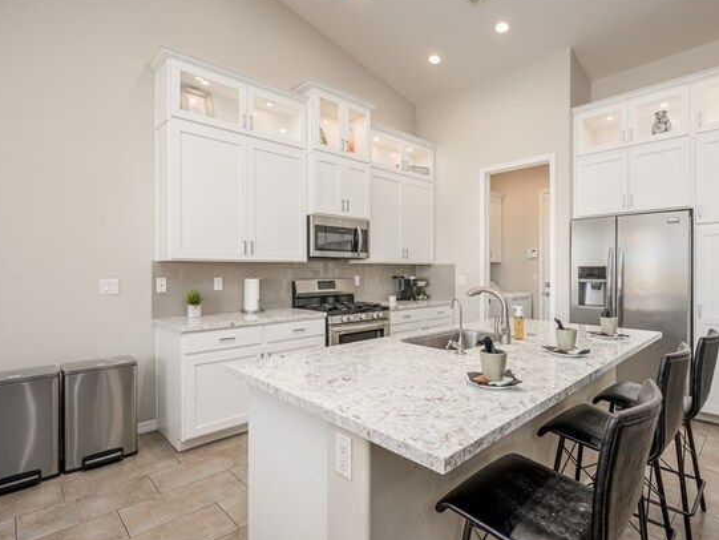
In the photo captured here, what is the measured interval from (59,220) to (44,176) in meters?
0.30

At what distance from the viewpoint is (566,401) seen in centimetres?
204

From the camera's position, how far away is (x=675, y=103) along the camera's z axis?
3507 mm

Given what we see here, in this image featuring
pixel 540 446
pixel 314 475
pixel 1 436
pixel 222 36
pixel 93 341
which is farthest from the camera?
pixel 222 36

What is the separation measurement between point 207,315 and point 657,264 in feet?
12.6

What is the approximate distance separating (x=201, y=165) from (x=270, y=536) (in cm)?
260

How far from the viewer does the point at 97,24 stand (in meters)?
3.13

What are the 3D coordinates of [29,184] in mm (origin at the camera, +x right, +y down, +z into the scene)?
(-2179, -568, 2882)

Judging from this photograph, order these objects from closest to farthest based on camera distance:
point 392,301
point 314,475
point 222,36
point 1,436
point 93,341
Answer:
1. point 314,475
2. point 1,436
3. point 93,341
4. point 222,36
5. point 392,301

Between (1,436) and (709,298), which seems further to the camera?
(709,298)

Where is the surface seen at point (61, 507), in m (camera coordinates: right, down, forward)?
(-1.60, 1.29, 2.32)

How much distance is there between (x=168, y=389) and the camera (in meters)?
3.15

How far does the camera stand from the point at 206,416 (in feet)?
9.89

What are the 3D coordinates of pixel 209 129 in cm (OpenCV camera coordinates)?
(-115, -108, 327)

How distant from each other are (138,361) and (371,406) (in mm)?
2797

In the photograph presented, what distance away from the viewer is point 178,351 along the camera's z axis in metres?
2.95

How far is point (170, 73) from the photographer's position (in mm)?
3126

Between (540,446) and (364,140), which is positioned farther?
(364,140)

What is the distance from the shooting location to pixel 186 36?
356cm

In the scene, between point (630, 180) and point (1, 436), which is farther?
point (630, 180)

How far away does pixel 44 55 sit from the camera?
9.62 ft

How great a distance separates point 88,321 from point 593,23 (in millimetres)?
4895

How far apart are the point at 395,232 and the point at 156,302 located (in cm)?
262
